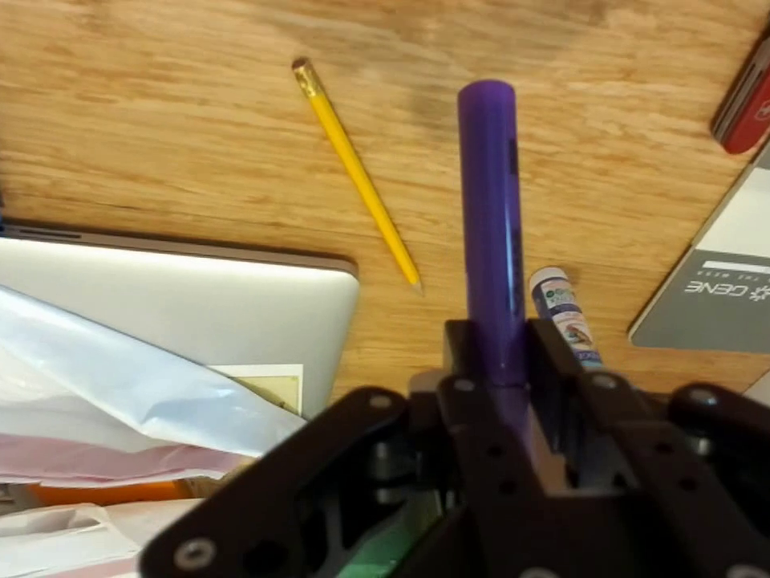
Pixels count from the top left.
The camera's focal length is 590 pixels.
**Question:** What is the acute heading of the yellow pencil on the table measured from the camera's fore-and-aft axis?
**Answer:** 27°

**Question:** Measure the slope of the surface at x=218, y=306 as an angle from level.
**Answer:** 2°

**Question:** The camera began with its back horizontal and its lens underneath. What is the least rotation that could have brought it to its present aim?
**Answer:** 46°

